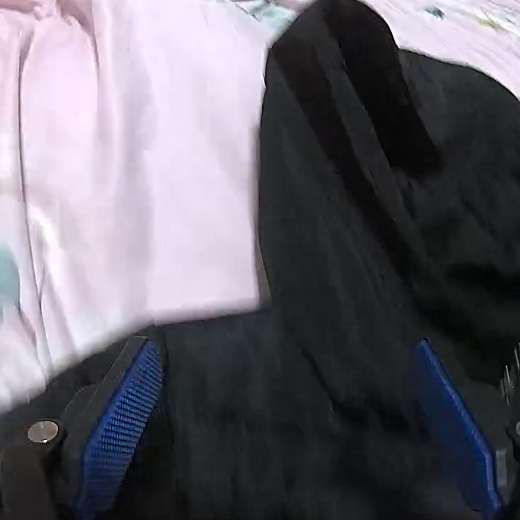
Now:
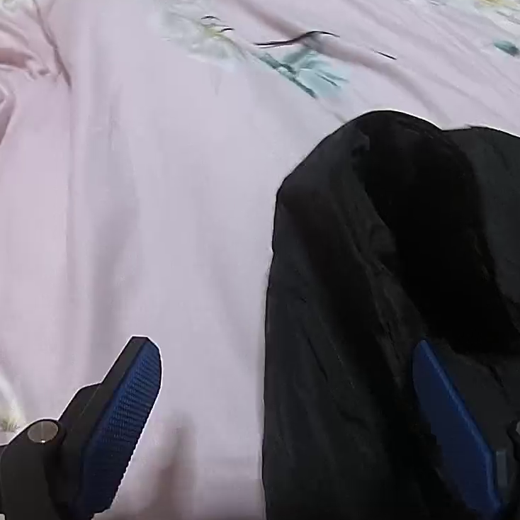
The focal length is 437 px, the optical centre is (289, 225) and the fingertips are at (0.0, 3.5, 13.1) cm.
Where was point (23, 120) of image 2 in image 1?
[45, 42]
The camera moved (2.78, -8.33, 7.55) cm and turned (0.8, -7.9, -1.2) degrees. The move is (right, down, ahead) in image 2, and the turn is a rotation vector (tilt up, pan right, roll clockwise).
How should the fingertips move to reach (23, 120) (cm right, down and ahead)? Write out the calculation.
Same point in image 1: (45, 42)
Lens distortion: too large to triangulate
Depth ≈ 26.9 cm
Right of the camera ≈ -19.4 cm
Down from the camera ≈ -7.7 cm
From the fingertips = (right, down, depth) − fingertips = (-19.4, -7.7, 26.9) − (0.0, 3.5, 13.1) = (-19.4, -11.2, 13.8) cm
Between the fingers? no
